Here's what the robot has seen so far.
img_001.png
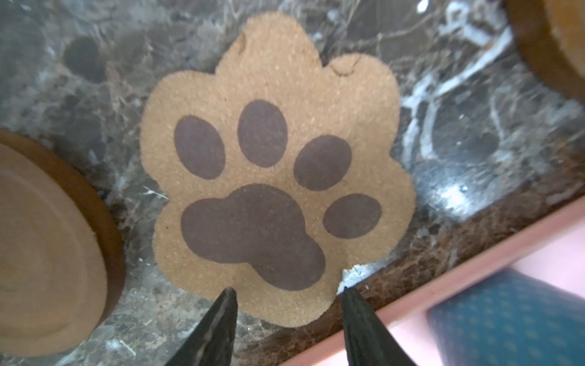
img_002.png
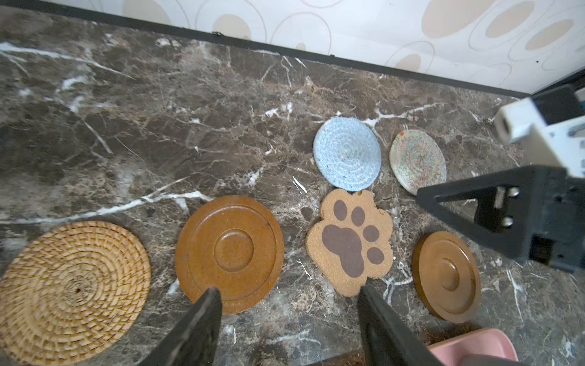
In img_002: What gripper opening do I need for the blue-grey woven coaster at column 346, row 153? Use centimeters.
roughly 10.5 centimeters
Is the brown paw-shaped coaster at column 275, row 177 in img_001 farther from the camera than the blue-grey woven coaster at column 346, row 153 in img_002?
no
